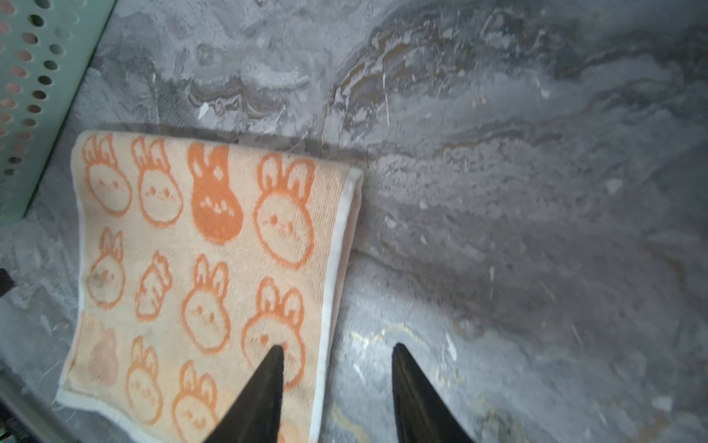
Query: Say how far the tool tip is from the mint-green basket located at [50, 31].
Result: 12.4 inches
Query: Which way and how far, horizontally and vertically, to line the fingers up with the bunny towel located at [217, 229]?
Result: left: 3.2 inches / up: 0.1 inches
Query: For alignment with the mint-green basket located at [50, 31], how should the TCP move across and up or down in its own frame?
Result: left: 9.0 inches / up: 4.9 inches
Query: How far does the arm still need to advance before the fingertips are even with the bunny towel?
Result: 3.5 inches
